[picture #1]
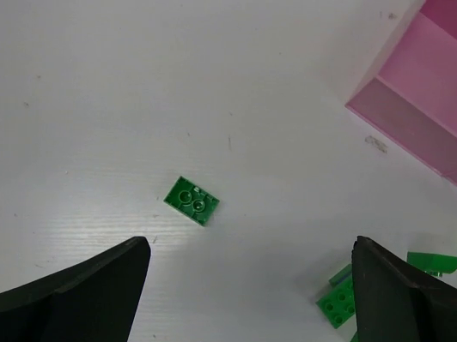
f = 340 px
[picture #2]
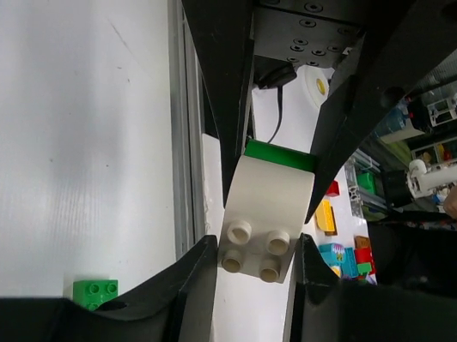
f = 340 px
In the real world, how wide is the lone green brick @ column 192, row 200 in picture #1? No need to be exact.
32 millimetres
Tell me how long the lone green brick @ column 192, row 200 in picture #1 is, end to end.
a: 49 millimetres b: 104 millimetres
a: 49 millimetres
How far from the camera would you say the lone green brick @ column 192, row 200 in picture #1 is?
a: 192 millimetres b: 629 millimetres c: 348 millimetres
c: 348 millimetres
